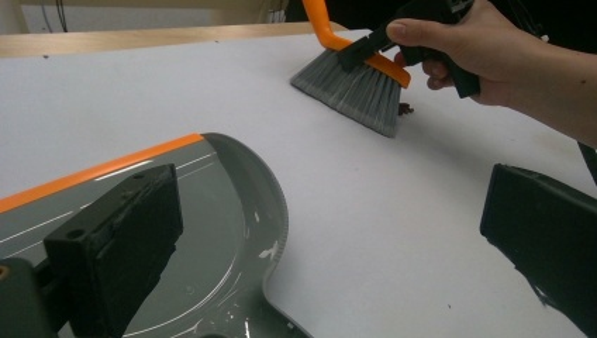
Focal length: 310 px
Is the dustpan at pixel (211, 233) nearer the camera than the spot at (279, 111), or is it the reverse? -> the dustpan at pixel (211, 233)
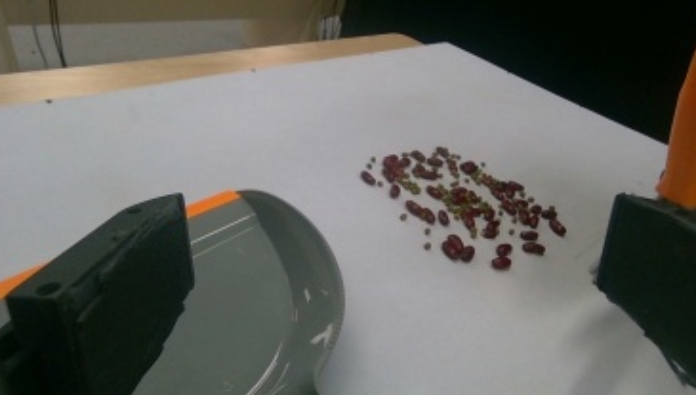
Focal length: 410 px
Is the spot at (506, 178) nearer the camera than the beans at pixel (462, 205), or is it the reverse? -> the beans at pixel (462, 205)
